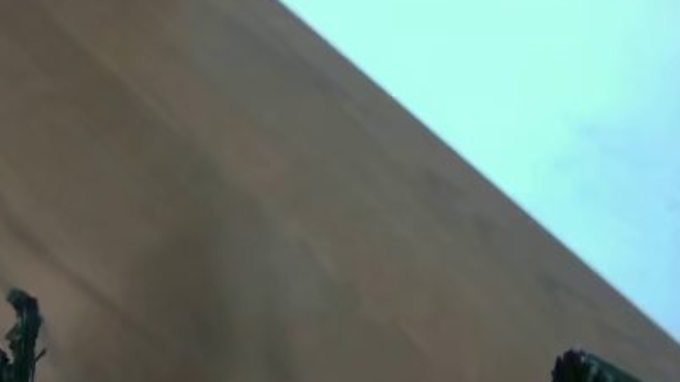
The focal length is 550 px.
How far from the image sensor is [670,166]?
28.15 inches

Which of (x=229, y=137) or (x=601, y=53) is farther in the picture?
(x=601, y=53)

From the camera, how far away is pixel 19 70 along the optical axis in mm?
507

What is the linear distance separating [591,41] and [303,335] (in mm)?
496

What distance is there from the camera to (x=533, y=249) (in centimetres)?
76.5

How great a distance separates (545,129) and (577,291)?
0.717 ft

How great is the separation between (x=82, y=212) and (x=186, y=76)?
0.236m

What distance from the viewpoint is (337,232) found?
593mm

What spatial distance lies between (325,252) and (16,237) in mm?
287

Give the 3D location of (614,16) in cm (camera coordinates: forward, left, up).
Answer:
(66.6, -31.8, 20.4)

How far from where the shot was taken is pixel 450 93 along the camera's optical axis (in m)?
0.792

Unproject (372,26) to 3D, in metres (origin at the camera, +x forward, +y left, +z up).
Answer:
(0.794, -0.045, 0.237)

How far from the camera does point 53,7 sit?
0.585 meters

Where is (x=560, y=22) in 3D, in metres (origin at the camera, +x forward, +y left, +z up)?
(0.692, -0.267, 0.206)

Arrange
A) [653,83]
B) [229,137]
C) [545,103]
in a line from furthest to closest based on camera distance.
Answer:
[545,103] → [653,83] → [229,137]

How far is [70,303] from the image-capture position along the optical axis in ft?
1.313

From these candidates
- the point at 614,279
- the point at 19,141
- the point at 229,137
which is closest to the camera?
the point at 19,141

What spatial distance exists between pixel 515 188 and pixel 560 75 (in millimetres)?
174

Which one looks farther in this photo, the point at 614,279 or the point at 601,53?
the point at 614,279

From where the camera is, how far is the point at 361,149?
70.6 centimetres

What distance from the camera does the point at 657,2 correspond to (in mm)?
643

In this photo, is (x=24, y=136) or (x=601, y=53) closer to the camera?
(x=24, y=136)

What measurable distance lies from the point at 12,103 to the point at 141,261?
19.6cm
